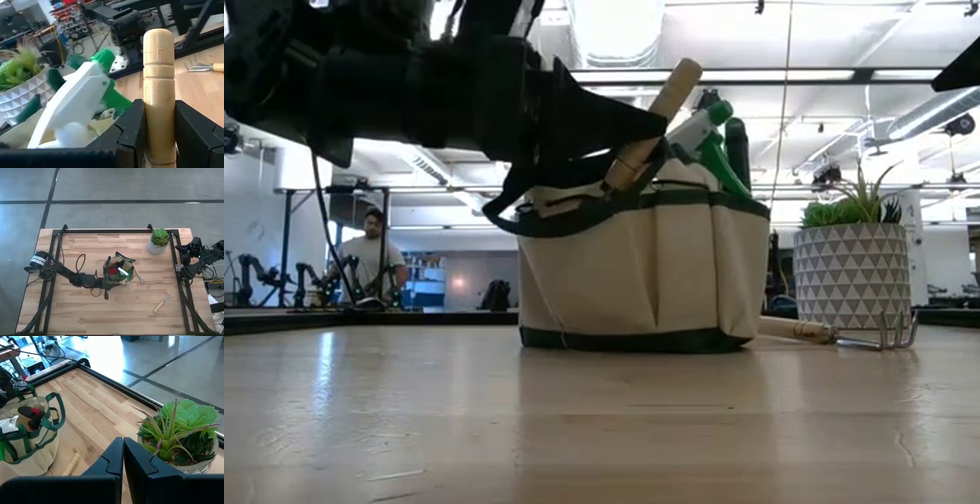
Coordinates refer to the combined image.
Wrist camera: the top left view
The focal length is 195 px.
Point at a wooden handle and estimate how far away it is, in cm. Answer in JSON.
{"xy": [157, 87], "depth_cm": 9.7}
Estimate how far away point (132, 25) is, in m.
0.49
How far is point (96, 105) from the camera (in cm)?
13.9
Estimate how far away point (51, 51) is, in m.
4.06
